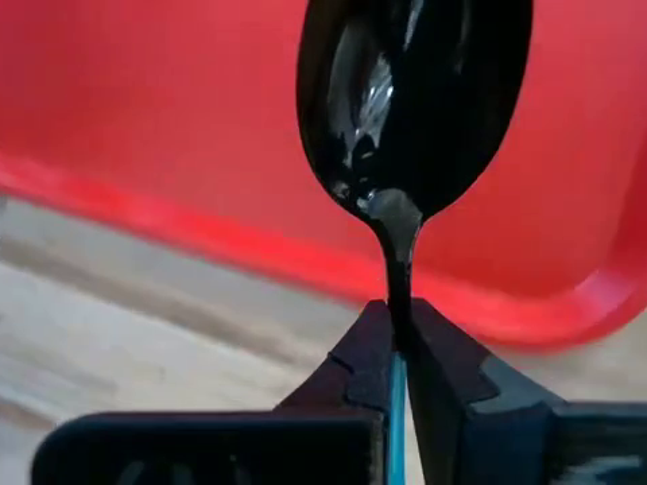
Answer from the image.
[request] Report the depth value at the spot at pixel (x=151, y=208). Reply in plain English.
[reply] The estimated depth of the spot at pixel (x=151, y=208) from the camera is 0.28 metres.
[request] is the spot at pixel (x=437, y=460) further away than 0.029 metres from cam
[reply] Yes.
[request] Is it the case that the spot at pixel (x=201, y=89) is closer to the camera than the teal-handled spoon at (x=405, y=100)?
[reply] No.
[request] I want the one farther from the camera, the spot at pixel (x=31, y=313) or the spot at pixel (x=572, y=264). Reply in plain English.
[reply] From the camera's viewpoint, the farther of the spot at pixel (x=31, y=313) and the spot at pixel (x=572, y=264) is the spot at pixel (x=31, y=313).
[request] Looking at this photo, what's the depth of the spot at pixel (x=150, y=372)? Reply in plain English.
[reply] The spot at pixel (x=150, y=372) sits 0.28 metres from the camera.
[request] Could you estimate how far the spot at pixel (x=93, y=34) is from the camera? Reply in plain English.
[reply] The estimated depth of the spot at pixel (x=93, y=34) from the camera is 0.29 metres.
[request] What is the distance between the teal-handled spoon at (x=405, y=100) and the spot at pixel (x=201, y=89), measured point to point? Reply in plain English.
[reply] The direct distance between the teal-handled spoon at (x=405, y=100) and the spot at pixel (x=201, y=89) works out to 0.21 metres.
